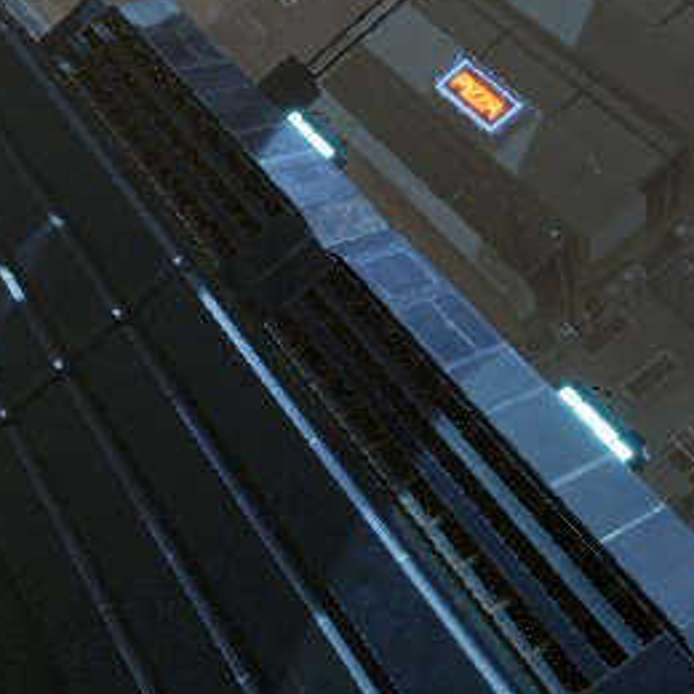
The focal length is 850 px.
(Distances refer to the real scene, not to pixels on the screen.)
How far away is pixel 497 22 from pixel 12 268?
612 inches

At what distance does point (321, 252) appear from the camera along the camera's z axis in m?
9.87

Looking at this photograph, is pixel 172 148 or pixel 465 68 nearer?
pixel 172 148

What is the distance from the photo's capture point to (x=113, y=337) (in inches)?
385

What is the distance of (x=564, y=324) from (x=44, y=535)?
1325 cm

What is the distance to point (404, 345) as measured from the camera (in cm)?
927

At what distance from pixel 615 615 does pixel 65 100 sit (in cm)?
982

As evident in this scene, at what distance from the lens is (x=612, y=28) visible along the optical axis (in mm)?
20841

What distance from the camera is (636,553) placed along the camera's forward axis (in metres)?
7.90

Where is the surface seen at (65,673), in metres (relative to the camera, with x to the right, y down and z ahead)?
(-2.93, 3.40, 8.36)

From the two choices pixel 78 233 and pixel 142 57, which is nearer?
pixel 78 233

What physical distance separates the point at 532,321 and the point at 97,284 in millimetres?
12393

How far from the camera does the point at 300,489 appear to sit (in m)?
8.37

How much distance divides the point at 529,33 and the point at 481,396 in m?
15.6

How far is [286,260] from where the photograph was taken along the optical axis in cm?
998

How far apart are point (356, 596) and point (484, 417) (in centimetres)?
221

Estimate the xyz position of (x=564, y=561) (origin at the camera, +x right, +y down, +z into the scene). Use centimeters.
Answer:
(193, 198, 788)

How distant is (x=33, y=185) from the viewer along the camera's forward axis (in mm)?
11194

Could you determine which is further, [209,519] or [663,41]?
[663,41]

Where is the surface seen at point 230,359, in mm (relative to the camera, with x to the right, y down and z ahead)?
(-1299, 158, 9187)

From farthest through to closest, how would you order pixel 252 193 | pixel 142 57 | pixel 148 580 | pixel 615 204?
pixel 615 204, pixel 142 57, pixel 252 193, pixel 148 580

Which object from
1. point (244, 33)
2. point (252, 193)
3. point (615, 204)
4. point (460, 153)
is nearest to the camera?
point (252, 193)

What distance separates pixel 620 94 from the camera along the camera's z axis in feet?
67.0
